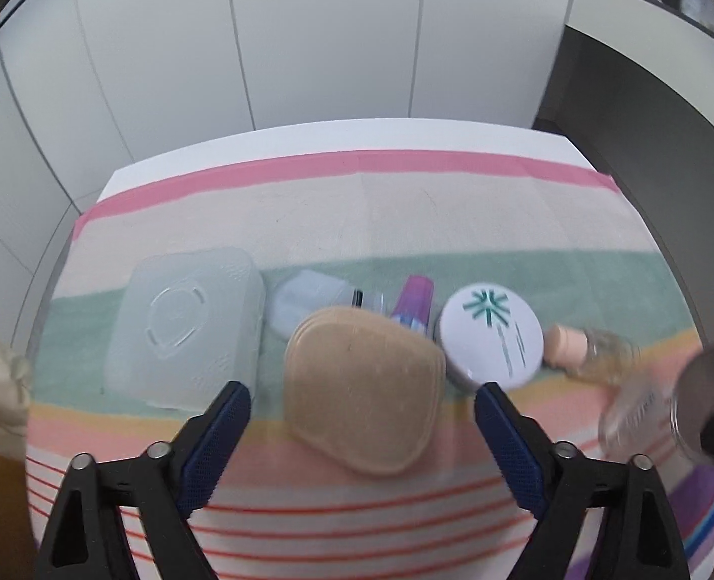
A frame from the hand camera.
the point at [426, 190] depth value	21.1 cm
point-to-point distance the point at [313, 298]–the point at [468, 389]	8.5 cm
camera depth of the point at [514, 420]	8.2 cm
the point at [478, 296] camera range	14.6 cm
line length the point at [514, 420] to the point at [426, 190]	17.2 cm
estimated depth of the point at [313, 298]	14.8 cm
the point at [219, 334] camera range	12.6 cm
